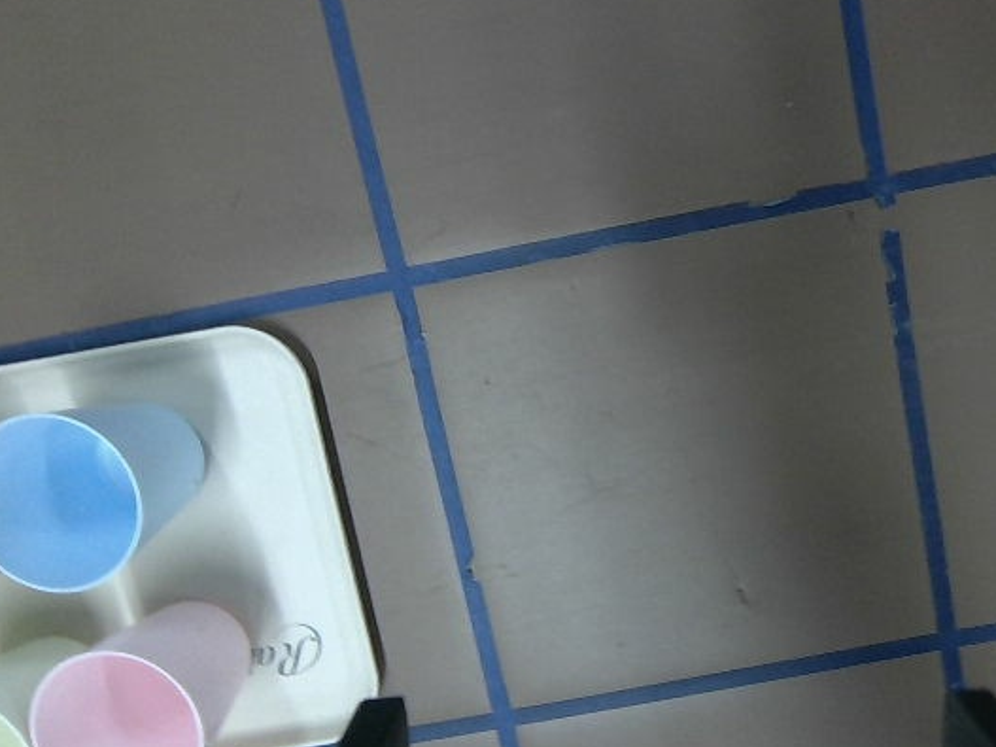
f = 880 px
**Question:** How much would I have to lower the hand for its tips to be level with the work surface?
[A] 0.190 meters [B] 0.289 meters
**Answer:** B

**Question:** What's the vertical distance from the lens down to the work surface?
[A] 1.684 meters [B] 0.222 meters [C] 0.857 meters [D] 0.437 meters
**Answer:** D

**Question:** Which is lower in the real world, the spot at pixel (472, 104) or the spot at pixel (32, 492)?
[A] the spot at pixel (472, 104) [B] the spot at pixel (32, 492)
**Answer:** A

